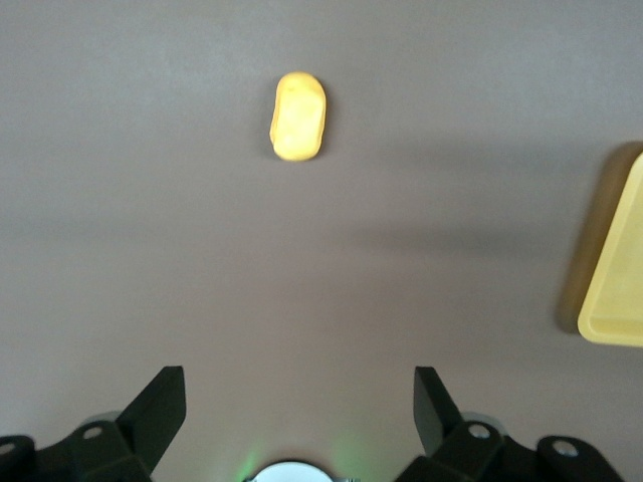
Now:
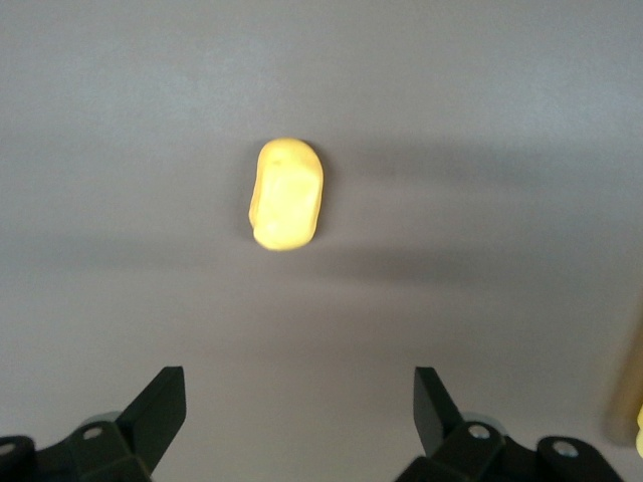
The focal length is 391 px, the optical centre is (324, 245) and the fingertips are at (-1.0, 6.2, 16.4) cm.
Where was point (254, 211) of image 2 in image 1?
[274, 128]
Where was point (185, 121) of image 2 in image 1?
[220, 61]
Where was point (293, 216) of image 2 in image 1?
[303, 131]
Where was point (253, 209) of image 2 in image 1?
[273, 127]
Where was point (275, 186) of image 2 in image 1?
[290, 107]
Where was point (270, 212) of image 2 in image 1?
[286, 128]
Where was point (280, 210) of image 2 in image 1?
[294, 126]
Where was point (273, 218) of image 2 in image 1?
[288, 133]
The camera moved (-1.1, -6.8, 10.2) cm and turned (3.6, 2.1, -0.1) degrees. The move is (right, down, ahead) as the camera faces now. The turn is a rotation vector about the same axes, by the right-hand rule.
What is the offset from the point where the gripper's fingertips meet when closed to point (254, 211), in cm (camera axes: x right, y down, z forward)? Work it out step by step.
Match in image 1: (274, 128)
Lens distortion: small
With the camera's turn undone = (274, 128) rotated by (-3.6, -2.1, 0.1) degrees = (260, 154)
Disparity in y = 154 − 211 = -57 px
Pixels from centre = 154 − 245 = -91 px
Depth = (focal length × move down − pixels from centre × move ahead) / disparity = (391 × (-6.8) − (-91) × 10.2) / (-57) = (-2658.8 − (-928.2)) / (-57) = -1730.6 / (-57) = 30.4 cm
Right of the camera = (x − centre x) × depth / focal length = (254 − 324) × 30.4 / 391 = -5.4 cm
Down from the camera = (y − centre y) × depth / focal length = (211 − 245) × 30.4 / 391 = -2.6 cm
Offset = (right, down, depth) − fingertips = (-5.4, -2.6, 30.4) − (-1.0, 6.2, 16.4) = (-4.4, -8.8, 14.0) cm
Is that point where the fingertips would close? no
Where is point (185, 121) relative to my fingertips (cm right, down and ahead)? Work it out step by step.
Match in image 1: (220, 61)
Lens distortion: small
With the camera's turn undone = (220, 61) rotated by (-3.6, -2.1, 0.1) degrees = (208, 88)
Disparity in y = 88 − 121 = -33 px
Pixels from centre = 88 − 245 = -157 px
Depth = (focal length × move down − pixels from centre × move ahead) / disparity = (391 × (-6.8) − (-157) × 10.2) / (-33) = (-2658.8 − (-1601.4)) / (-33) = -1057.4 / (-33) = 32.0 cm
Right of the camera = (x − centre x) × depth / focal length = (185 − 324) × 32.0 / 391 = -11.4 cm
Down from the camera = (y − centre y) × depth / focal length = (121 − 245) × 32.0 / 391 = -10.1 cm
Offset = (right, down, depth) − fingertips = (-11.4, -10.1, 32.0) − (-1.0, 6.2, 16.4) = (-10.4, -16.3, 15.6) cm
Is that point where the fingertips would close? no
